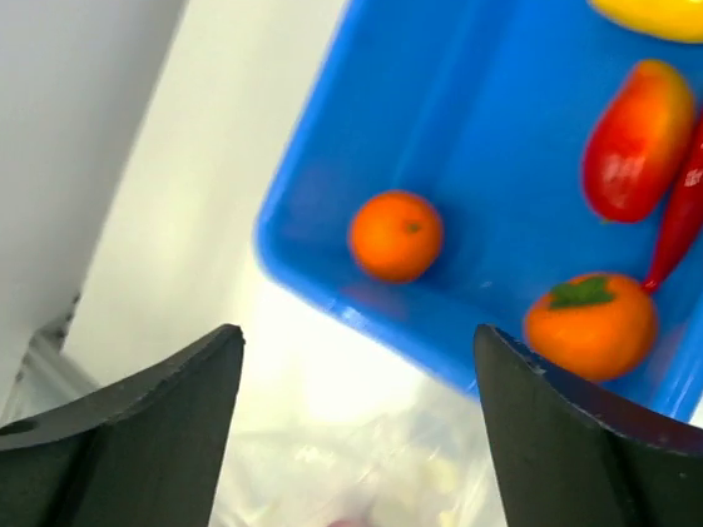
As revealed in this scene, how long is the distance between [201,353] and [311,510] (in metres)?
0.42

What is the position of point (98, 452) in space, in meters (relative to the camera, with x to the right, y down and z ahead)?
(-0.035, 0.026, 0.069)

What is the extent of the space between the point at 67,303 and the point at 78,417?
826mm

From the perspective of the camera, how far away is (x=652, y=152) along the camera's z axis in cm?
31.6

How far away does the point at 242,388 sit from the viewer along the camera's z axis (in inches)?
21.15

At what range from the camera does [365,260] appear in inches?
15.55

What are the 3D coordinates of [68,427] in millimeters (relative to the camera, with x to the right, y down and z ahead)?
(-42, 24, 73)

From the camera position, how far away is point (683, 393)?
0.23 m

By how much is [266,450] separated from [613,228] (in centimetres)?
39.1

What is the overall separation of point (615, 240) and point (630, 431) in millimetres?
335

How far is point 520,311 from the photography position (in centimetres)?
39.3

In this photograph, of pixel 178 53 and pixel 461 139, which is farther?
pixel 178 53

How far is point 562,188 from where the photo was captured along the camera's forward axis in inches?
15.29

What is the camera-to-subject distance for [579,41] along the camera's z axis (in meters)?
0.40

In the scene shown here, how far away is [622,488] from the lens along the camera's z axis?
0.06m

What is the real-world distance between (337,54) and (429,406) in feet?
0.98

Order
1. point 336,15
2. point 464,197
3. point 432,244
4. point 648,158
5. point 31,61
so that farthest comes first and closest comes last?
1. point 31,61
2. point 336,15
3. point 464,197
4. point 432,244
5. point 648,158

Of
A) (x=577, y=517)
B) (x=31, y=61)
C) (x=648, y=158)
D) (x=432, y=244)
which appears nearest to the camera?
(x=577, y=517)

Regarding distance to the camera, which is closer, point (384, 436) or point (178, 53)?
point (384, 436)

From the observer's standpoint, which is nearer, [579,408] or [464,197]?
[579,408]

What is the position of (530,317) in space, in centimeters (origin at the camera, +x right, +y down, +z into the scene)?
(12.3, 3.7, 33.1)

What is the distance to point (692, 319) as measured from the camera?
9.30 inches

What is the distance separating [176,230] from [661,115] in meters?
0.53
